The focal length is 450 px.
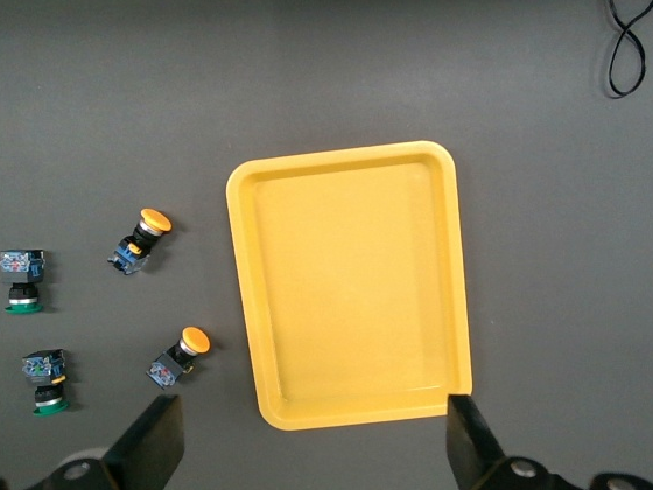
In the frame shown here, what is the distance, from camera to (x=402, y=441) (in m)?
0.589

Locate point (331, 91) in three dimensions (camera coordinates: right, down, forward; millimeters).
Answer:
(6, -181, 533)

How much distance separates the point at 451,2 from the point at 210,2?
27.8 cm

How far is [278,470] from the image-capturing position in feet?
1.984

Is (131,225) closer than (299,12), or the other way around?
(299,12)

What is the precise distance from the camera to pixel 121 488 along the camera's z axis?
110 mm

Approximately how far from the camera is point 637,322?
21.69 inches

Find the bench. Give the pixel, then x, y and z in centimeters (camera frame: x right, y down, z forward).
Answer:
[99, 85], at (-27.2, -19.1, 54.6)

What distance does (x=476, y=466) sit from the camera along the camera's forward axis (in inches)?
4.51

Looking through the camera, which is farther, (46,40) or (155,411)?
(46,40)

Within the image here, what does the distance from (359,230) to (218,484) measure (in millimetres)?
398

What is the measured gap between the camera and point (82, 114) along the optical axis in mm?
553

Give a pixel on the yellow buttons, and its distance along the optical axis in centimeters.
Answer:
[177,357], 56.1 centimeters

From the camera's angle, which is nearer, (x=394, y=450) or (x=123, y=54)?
(x=123, y=54)

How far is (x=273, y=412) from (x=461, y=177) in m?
0.369

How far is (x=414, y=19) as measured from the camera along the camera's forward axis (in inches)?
20.35

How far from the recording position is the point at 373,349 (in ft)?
1.878

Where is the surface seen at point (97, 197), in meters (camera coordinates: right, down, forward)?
(-0.286, -0.059, 0.567)

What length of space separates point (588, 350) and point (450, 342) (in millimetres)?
177
